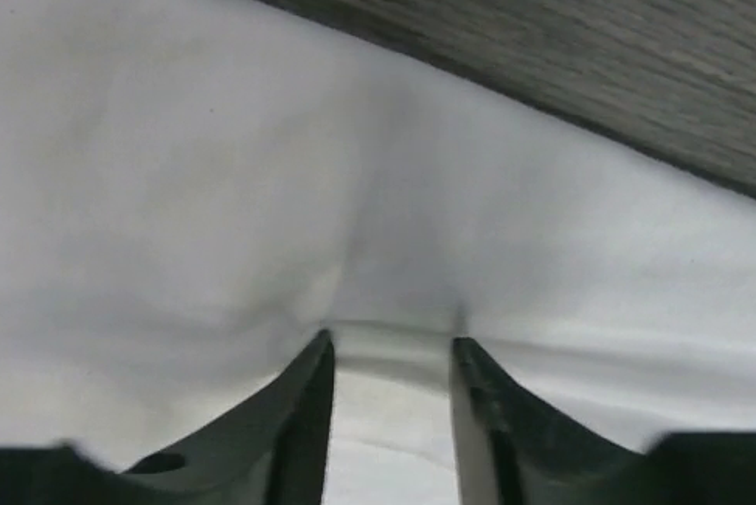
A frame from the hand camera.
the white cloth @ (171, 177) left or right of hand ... left
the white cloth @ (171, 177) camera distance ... 12.4cm
